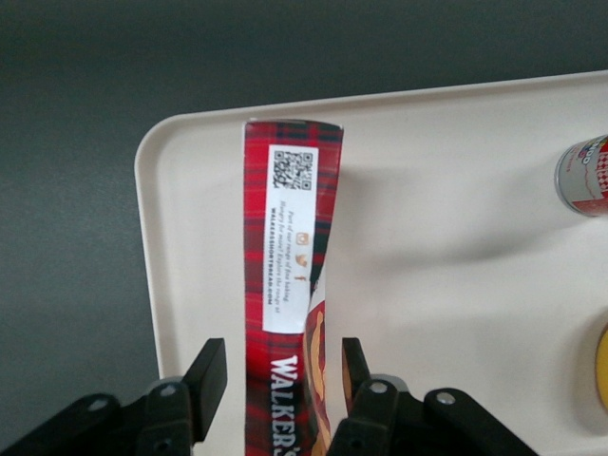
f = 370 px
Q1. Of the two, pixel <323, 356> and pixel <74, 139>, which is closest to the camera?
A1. Pixel <323, 356>.

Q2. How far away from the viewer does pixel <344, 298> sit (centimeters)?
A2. 25.0 cm.

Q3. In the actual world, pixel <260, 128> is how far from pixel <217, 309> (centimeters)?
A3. 15.0 cm.

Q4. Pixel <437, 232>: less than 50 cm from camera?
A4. Yes.

